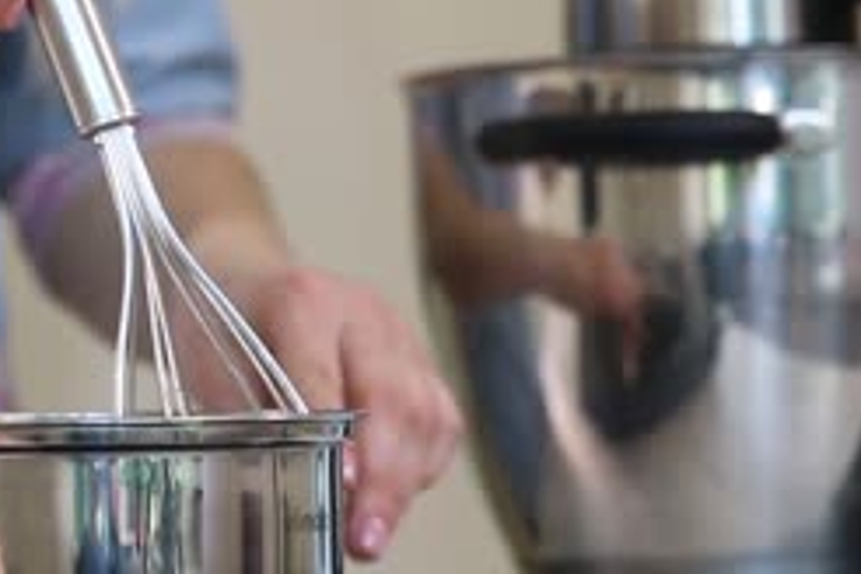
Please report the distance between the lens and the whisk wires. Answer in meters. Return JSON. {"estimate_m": 1.40}
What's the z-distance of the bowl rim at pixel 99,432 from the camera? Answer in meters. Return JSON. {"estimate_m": 1.08}
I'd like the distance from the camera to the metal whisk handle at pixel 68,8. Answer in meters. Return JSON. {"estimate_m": 1.23}
